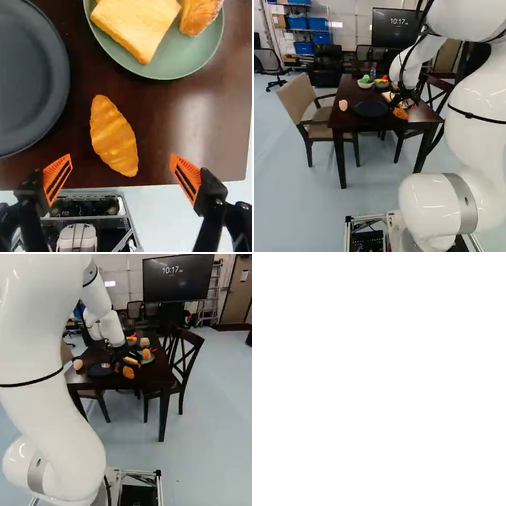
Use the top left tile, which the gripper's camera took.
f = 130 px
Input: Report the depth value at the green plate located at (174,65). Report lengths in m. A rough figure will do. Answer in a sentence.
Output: In camera coordinates, the green plate located at (174,65) has a depth of 0.23 metres.
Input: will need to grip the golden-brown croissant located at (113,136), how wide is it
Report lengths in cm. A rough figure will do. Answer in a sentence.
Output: Edge to edge, the golden-brown croissant located at (113,136) spans 7 centimetres.
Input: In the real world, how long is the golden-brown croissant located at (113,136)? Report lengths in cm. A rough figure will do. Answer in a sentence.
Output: The overall length of the golden-brown croissant located at (113,136) works out to 12 centimetres.
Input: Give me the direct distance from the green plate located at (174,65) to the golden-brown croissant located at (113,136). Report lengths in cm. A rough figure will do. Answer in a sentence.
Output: The distance of the green plate located at (174,65) from the golden-brown croissant located at (113,136) is about 17 centimetres.
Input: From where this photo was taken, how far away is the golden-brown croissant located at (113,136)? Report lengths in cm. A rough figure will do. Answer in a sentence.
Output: The golden-brown croissant located at (113,136) has a depth from the camera of 18 centimetres.
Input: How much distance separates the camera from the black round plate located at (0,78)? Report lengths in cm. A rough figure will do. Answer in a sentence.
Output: Measured from the camera, the black round plate located at (0,78) is 19 centimetres away.
